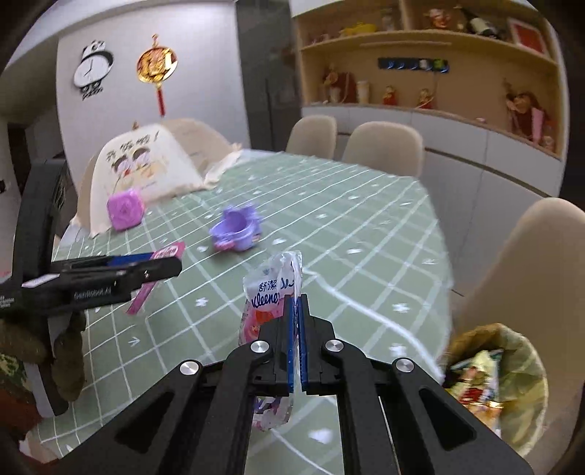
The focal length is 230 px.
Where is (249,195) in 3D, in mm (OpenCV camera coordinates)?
(-99, -114, 493)

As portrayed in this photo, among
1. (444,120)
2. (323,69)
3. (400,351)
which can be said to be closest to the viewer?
(400,351)

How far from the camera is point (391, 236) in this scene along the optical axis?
1.051 feet

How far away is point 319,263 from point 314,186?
0.27m

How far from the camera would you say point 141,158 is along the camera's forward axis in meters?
0.49

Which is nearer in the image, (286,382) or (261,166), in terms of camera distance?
(286,382)

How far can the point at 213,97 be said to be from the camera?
5.685ft

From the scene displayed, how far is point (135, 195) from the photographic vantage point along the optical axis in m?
0.41

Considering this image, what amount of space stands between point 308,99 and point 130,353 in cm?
174.4

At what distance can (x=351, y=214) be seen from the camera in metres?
0.38

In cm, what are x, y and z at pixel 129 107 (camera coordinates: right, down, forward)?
(-142.5, -120.6, 129.8)

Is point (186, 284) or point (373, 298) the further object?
point (186, 284)

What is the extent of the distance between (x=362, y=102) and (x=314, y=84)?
15.57 inches

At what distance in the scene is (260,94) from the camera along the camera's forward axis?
171.5cm

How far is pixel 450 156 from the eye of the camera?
84.6 cm

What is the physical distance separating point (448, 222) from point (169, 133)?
1286 millimetres

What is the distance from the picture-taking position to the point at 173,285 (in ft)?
0.88

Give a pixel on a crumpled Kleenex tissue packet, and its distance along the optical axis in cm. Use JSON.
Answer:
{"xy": [269, 292], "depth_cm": 13.6}

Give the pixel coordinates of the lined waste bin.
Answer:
[527, 351]
